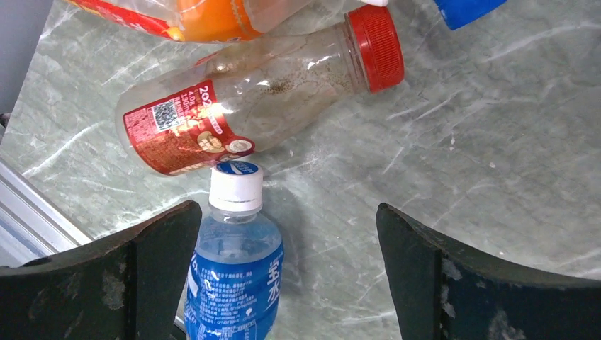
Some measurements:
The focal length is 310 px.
**The blue-capped bottle at column 234, row 273, left of the hand or right of it?**
left

**Let me know the depth of the blue-capped bottle at column 234, row 273. Round it.**
17 centimetres

